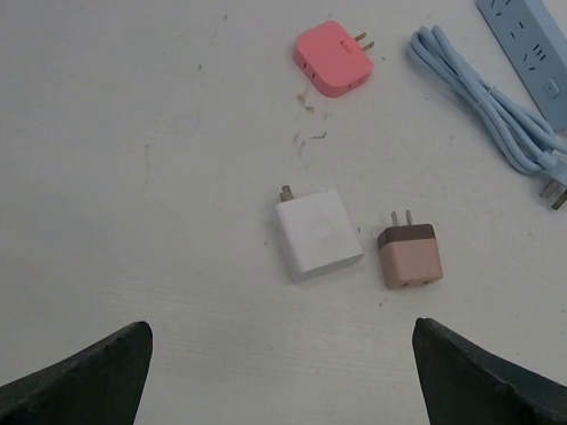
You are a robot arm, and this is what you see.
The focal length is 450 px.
Query: A hand reaching in from which edge of the photo is less likely to knock the brown plug near (409,247), right or left?
Result: Left.
Query: If you stuck a marker halfway between the brown plug near (409,247) and the white plug near (317,236), which side of the marker would the white plug near (317,236) be on, right or left?
Result: Left.
